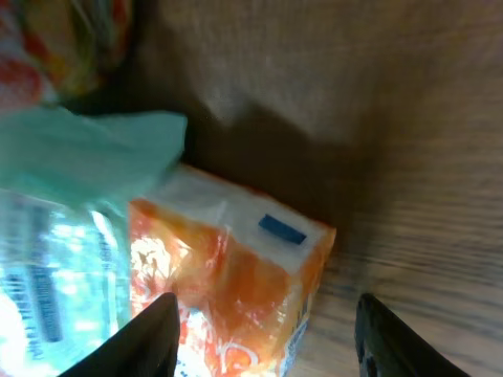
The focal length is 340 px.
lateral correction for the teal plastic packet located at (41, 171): left: 62 millimeters
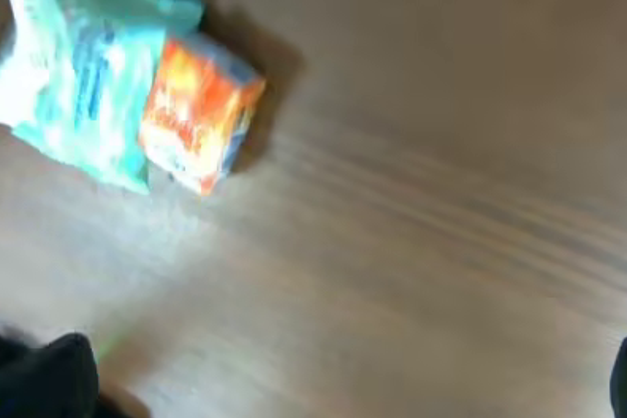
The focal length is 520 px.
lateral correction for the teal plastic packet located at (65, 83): left: 151 millimeters
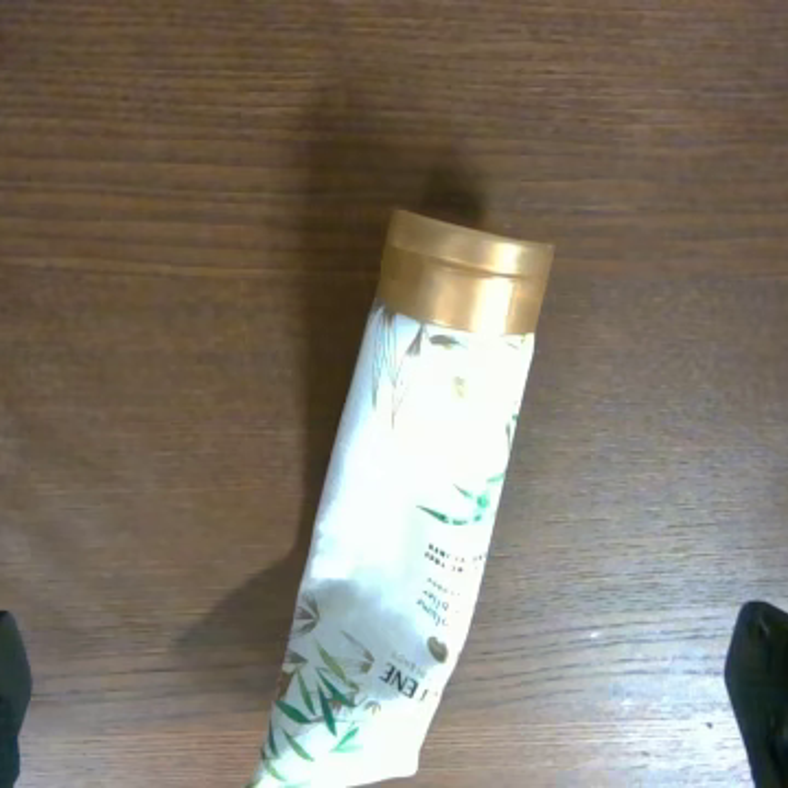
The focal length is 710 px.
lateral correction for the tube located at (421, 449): right: 12 millimeters
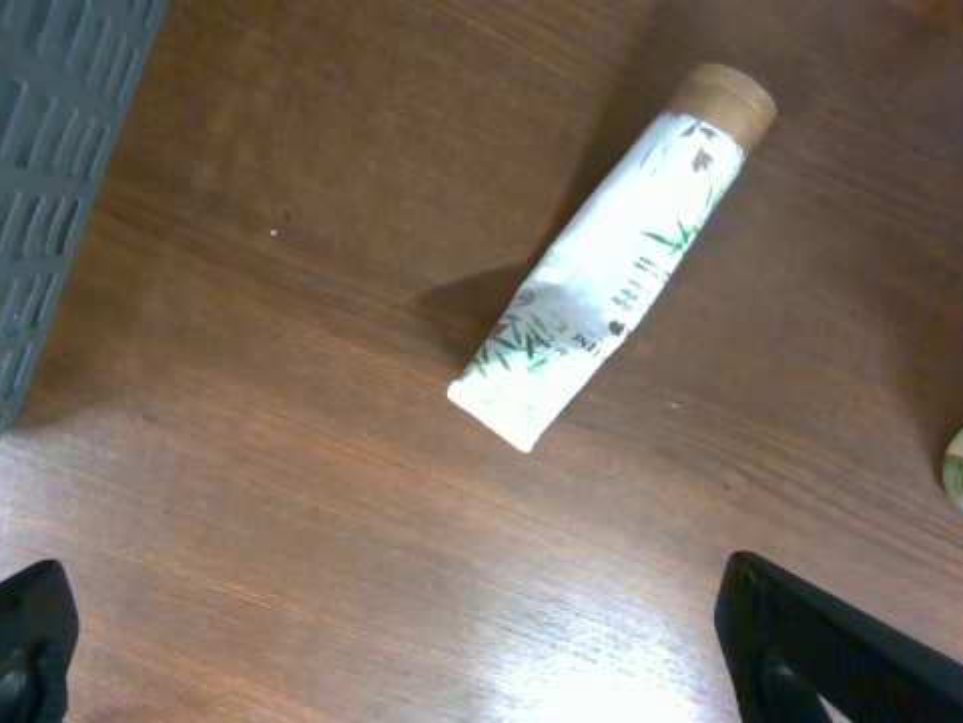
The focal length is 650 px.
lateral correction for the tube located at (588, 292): right: 97 millimeters
